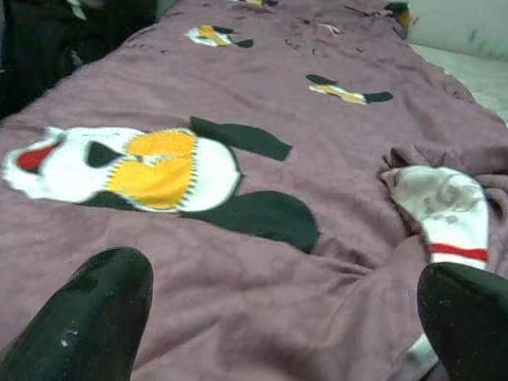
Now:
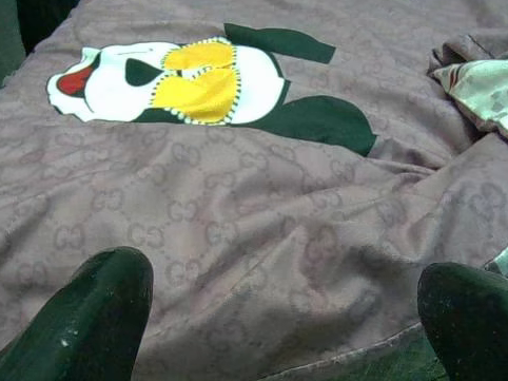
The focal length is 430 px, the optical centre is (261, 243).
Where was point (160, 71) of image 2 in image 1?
[120, 155]
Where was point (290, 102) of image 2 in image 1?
[242, 195]
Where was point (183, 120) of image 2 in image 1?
[133, 205]
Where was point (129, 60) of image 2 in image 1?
[91, 142]
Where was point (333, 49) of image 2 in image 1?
[290, 148]
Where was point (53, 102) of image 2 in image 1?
[5, 177]
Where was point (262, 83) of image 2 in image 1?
[219, 175]
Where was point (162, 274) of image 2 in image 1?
hidden
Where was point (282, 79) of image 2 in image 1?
[239, 173]
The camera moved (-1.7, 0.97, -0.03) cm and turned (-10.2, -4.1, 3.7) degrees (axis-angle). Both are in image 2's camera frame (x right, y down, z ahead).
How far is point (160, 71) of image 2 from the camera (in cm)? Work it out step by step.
Match in image 1: (120, 155)
Lens distortion: small
With the camera's turn undone = (120, 155) rotated by (10.2, 4.1, -3.7) degrees = (139, 83)
Shift in x = 139 - 160 = -21 px
Pixels from centre = 139 - 261 = -122 px
Depth = (focal length * move right - pixels from centre * move ahead) / shift = (430 * (-1.7) - (-122) * (-0.03)) / (-21) = (-731 - 3.66) / (-21) = -734.66 / (-21) = 35.0 cm
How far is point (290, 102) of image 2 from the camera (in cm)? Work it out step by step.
Match in image 1: (242, 195)
Lens distortion: small
With the camera's turn undone = (242, 195) rotated by (10.2, 4.1, -3.7) degrees = (267, 116)
Shift in x = 267 - 290 = -23 px
Pixels from centre = 267 - 261 = 6 px
Depth = (focal length * move right - pixels from centre * move ahead) / shift = (430 * (-1.7) - 6 * (-0.03)) / (-23) = (-731 - (-0.18)) / (-23) = -730.82 / (-23) = 31.8 cm
